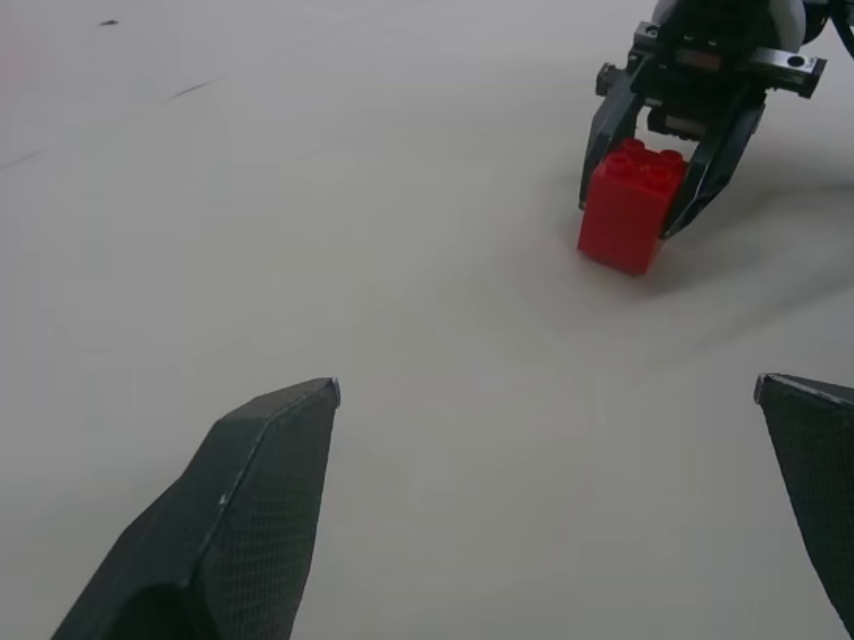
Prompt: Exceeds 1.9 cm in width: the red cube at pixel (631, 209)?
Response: Yes

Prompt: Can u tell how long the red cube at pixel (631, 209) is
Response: Around 4.7 cm, longest side.

